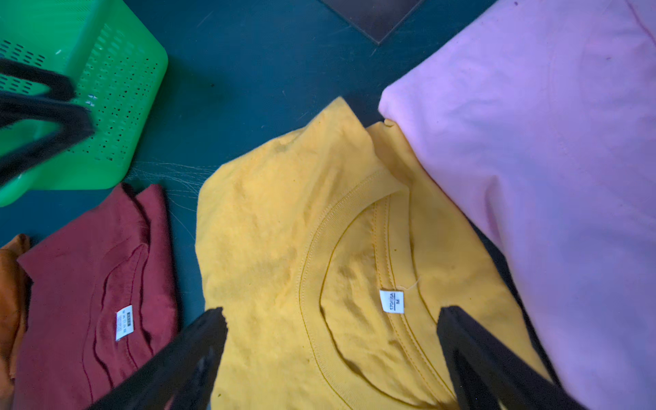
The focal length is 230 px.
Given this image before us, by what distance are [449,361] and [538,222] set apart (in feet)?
0.396

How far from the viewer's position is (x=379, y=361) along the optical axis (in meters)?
0.171

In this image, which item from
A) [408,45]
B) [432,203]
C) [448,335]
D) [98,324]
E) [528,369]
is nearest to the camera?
[528,369]

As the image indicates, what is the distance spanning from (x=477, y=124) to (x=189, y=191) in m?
0.299

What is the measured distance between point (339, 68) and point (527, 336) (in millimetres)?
261

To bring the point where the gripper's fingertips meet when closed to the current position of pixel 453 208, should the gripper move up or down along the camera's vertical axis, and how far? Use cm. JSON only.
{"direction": "up", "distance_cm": 4.4}

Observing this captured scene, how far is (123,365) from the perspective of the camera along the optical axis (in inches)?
9.35

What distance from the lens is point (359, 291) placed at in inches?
7.09

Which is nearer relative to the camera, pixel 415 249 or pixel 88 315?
pixel 415 249

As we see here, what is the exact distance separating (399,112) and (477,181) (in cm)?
8.0

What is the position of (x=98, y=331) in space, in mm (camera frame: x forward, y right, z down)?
(255, -254, 138)

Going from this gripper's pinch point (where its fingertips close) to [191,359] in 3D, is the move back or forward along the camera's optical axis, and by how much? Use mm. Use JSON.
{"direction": "back", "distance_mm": 19}

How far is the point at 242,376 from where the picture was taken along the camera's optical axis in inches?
7.69

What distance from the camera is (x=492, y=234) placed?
16.2 centimetres

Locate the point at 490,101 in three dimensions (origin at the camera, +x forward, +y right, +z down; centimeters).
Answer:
(18.4, 13.1, -7.2)

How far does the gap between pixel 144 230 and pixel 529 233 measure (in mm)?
369

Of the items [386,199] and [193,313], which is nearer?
[386,199]

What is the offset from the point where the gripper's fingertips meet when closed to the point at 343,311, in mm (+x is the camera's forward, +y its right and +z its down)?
(82, 8, 30)

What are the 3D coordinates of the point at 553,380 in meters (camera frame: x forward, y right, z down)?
(0.145, 0.144, 0.107)

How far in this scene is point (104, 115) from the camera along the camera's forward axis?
0.260 metres

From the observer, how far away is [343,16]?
0.837 feet

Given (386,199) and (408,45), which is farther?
(408,45)

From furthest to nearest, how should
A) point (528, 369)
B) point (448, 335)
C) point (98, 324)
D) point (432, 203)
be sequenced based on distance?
point (98, 324) > point (432, 203) > point (448, 335) > point (528, 369)

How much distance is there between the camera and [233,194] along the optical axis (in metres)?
0.227

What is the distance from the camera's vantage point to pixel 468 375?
0.269 feet

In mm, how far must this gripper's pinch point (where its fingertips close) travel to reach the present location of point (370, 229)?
103

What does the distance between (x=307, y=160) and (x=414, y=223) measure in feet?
0.348
